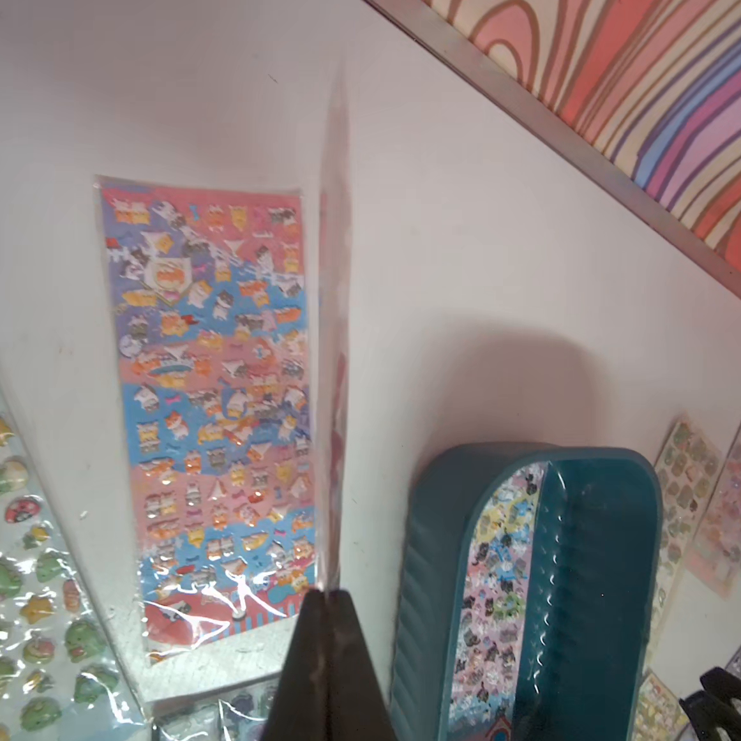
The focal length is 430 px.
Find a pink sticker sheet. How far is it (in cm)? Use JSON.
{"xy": [206, 251], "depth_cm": 21.2}
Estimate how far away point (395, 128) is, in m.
0.246
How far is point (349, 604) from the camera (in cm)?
8.9
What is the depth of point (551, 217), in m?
0.300
